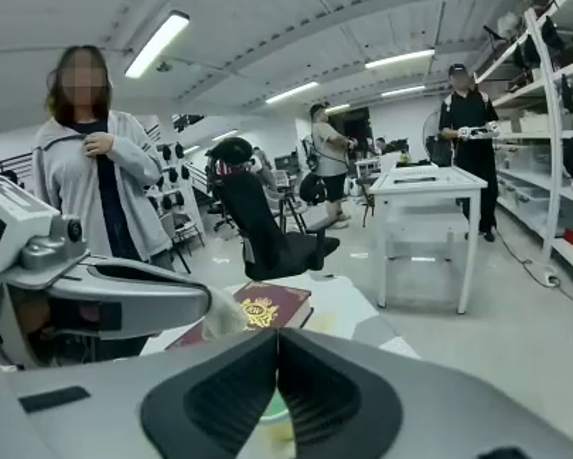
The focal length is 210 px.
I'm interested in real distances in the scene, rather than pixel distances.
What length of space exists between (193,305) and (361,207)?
389.8 centimetres

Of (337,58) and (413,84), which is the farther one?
(413,84)

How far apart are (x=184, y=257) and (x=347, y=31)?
432.4 cm

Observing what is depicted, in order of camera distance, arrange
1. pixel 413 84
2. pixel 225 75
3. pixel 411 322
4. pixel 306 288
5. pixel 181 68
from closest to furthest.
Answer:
1. pixel 306 288
2. pixel 411 322
3. pixel 181 68
4. pixel 225 75
5. pixel 413 84

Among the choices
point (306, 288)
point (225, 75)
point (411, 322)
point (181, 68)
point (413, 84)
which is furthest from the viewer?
point (413, 84)

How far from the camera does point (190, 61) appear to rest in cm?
255.4

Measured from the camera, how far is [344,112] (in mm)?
4822

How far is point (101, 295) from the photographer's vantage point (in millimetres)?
96

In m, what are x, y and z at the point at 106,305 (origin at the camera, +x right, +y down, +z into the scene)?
(-0.105, 0.045, 0.098)

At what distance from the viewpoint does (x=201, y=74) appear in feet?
9.995

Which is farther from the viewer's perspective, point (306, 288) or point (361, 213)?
point (361, 213)

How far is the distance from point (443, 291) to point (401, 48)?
440.3cm

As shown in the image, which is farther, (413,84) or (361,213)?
(413,84)

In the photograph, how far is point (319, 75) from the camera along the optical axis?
4117 mm

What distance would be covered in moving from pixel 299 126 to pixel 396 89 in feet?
8.687

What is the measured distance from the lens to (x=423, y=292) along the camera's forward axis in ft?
4.442

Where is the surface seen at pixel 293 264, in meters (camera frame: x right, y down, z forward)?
(0.039, 0.186, 1.132)

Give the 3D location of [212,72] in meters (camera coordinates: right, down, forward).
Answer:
(-1.275, -2.745, 3.100)

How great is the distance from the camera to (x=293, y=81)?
166.79 inches

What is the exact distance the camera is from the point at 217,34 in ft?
6.872

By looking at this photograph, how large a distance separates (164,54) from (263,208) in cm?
301.5

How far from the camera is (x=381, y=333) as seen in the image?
294 millimetres

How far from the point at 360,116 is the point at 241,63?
10.215 feet
